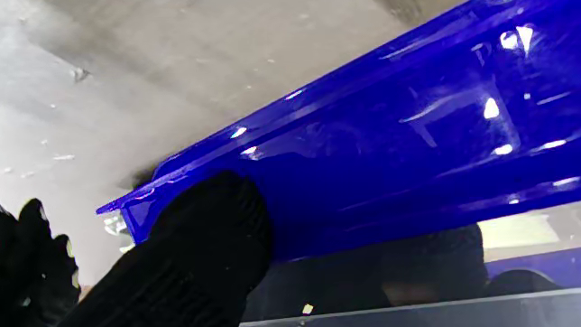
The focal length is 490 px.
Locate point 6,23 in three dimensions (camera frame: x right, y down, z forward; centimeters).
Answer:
(-14.4, -7.0, 25.7)

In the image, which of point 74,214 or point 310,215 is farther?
point 74,214

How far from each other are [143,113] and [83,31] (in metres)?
0.086

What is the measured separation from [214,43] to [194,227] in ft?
0.624

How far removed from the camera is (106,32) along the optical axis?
0.258 metres

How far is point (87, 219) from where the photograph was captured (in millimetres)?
619

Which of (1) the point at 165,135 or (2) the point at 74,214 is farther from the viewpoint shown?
(2) the point at 74,214

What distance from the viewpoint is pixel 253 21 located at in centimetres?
24.0

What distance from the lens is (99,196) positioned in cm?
52.3

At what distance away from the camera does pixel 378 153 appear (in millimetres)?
92

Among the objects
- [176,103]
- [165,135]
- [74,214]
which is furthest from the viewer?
[74,214]

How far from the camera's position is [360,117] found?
9.1 centimetres

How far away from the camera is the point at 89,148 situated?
0.406m

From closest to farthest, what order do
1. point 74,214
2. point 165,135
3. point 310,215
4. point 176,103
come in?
point 310,215, point 176,103, point 165,135, point 74,214

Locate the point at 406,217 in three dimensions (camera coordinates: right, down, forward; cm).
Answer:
(2.2, 1.0, 9.4)

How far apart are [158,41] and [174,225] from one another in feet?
0.644

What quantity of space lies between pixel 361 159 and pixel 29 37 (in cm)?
23.9

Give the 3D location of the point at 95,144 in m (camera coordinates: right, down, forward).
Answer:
(-0.155, -0.014, 0.392)

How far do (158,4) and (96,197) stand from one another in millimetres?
349

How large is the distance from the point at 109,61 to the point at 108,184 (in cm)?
23.1

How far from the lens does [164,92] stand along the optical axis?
31.0cm

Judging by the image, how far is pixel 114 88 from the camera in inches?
12.22
